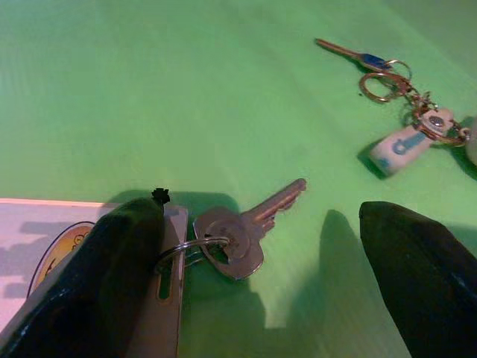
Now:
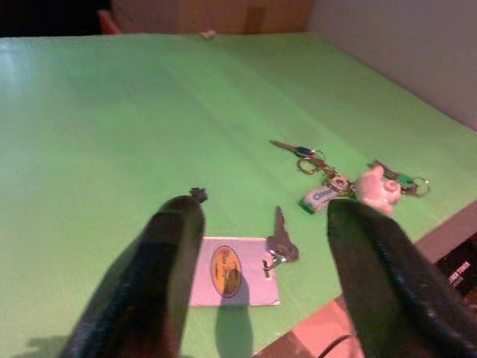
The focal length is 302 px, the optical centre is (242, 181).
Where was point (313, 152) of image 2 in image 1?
[390, 64]
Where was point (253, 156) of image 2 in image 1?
[283, 64]
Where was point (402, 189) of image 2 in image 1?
out of view
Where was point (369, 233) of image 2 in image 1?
on the gripper
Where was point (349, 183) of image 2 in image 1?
[455, 125]
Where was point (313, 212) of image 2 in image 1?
[387, 175]
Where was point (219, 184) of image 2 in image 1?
[215, 112]
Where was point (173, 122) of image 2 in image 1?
out of view
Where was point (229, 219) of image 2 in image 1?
[223, 182]
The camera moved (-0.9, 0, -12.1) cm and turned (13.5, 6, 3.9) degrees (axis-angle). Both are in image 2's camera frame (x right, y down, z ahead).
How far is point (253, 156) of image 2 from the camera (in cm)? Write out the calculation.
Same point in image 1: (283, 64)
Lens distortion: small
Without the rotation = (283, 64) rotated by (-13.5, -6, -3.9) degrees = (244, 140)
Disparity in y = 140 - 156 = -16 px
Pixels from centre = 140 - 181 = -41 px
Depth = (focal length · move down - pixels from centre · move ahead) / disparity = (302 · 0 - (-41) · (-12.1)) / (-16) = (0 - 496.1) / (-16) = -496.1 / (-16) = 31.0 cm
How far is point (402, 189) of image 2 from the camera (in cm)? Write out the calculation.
Same point in image 1: out of view, so can't triangulate
Estimated depth ≈ 31.1 cm
